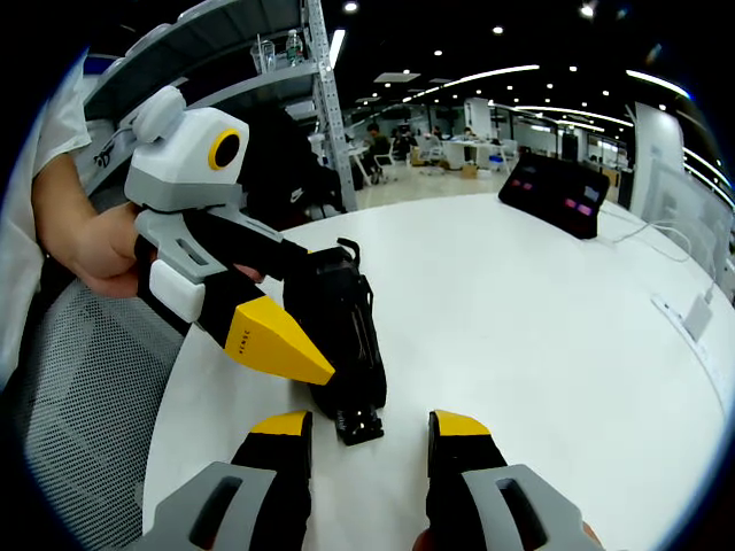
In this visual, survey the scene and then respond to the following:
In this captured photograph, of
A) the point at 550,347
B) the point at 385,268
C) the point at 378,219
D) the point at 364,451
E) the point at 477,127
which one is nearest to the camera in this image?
the point at 364,451

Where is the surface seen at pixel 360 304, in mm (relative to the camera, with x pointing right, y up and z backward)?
(-6, -7, -134)

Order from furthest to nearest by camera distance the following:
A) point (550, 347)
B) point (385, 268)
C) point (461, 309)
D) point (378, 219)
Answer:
point (378, 219) > point (385, 268) > point (461, 309) > point (550, 347)

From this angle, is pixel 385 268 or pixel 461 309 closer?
pixel 461 309

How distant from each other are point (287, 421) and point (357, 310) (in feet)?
0.223

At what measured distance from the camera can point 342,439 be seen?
0.125 m

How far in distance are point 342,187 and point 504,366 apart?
0.939 metres

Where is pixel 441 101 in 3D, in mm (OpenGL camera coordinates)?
(1687, 4560, -4349)

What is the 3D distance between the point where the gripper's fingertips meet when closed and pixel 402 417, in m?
0.031

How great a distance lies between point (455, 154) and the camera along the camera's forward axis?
392.1 centimetres

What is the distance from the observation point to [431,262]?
0.957 feet

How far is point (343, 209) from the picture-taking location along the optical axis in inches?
38.90

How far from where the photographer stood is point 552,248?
0.905 feet

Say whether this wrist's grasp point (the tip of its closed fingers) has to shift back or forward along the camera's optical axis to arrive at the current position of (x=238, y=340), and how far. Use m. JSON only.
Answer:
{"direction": "back", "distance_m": 0.035}

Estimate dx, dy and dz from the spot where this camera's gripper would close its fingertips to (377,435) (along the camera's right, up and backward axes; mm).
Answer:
(0, -23, 0)

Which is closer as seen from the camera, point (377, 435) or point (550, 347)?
point (377, 435)

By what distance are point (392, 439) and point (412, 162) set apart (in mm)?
5283

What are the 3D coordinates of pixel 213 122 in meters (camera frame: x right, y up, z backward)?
(-0.080, 0.085, -0.081)

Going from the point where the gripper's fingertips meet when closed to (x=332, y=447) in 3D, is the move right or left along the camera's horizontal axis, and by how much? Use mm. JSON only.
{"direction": "left", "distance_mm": 29}

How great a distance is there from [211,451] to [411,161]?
5.355 metres

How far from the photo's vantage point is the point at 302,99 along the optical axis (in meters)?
1.035

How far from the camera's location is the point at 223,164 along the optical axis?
4.23 inches

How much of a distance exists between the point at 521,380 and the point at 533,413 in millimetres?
28

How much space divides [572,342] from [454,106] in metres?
6.421

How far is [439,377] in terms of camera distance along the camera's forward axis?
0.534 feet

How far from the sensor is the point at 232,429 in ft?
0.458

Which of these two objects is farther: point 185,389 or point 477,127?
point 477,127
